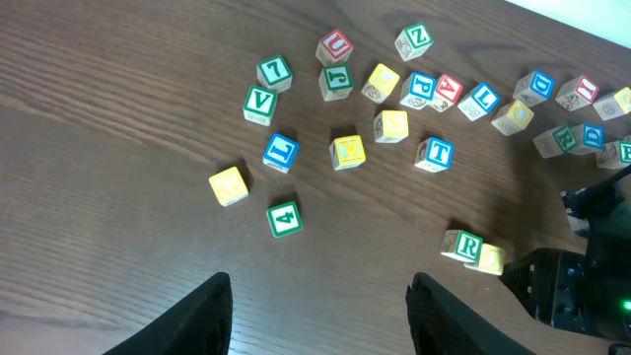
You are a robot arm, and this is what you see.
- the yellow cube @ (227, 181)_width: 3 cm
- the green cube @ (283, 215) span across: 3 cm
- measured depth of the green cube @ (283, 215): 33 cm
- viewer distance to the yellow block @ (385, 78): 37 cm
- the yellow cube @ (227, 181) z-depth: 32 cm
